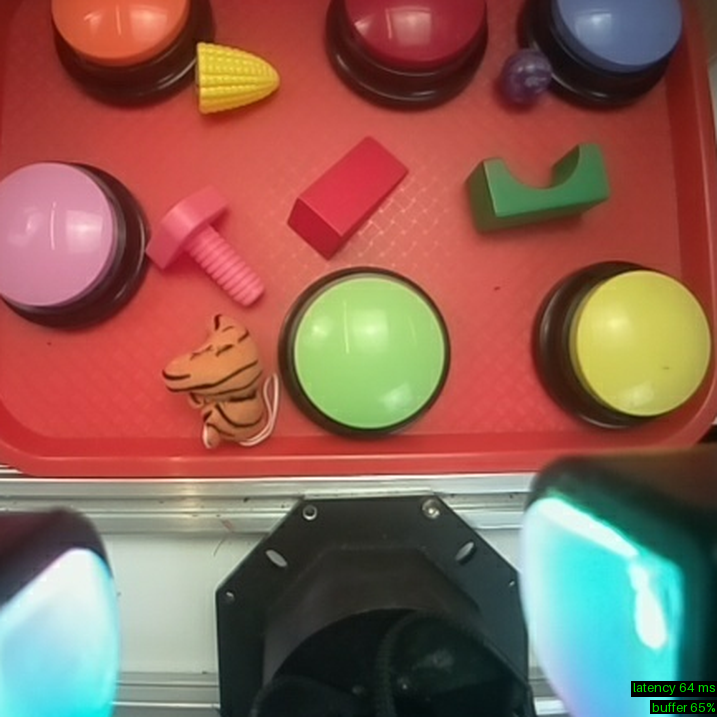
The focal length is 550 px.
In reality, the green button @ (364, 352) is 8.3cm wide.
